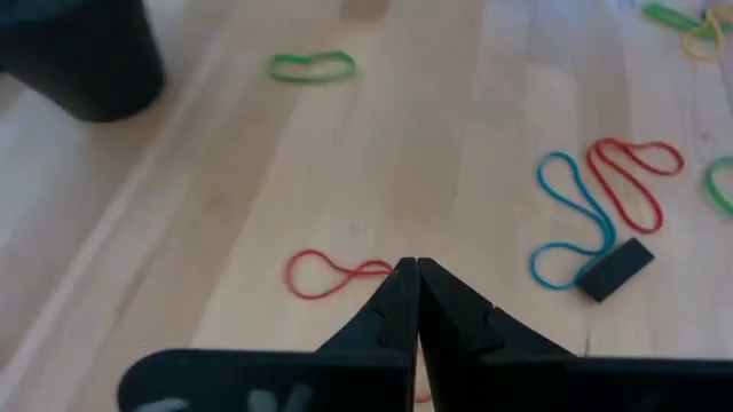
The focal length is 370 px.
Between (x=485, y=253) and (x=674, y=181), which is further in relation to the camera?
(x=674, y=181)

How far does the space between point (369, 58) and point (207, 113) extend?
0.148 meters

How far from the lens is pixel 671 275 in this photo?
0.854 ft

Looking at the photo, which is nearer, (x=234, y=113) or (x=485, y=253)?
(x=485, y=253)

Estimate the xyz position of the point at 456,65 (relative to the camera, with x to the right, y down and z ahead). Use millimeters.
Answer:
(79, -132, 338)

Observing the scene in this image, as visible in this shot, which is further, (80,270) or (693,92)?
(693,92)

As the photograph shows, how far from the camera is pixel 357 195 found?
0.273 meters

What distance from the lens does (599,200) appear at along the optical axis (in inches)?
11.17

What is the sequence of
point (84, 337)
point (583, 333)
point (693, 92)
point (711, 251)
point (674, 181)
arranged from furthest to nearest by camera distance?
point (693, 92)
point (674, 181)
point (711, 251)
point (583, 333)
point (84, 337)

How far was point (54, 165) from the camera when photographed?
26.6 cm

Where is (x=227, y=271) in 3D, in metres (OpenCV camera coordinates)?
(-0.093, 0.040, 0.241)

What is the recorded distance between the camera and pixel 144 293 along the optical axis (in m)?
0.231

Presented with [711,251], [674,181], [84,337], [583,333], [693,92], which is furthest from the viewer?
[693,92]

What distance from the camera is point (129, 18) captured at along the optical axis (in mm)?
238

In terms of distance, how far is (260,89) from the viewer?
0.311m

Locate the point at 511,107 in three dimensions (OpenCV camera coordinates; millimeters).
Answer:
(123, -89, 320)

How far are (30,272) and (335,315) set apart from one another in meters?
0.195

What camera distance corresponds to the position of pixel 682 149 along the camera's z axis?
31.2cm

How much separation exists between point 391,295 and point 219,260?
19.6 cm

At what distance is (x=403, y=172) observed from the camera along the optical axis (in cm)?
28.4

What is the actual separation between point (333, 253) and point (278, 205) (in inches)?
2.11

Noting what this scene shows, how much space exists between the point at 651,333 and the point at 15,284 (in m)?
0.407

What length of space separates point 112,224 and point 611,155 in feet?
1.254
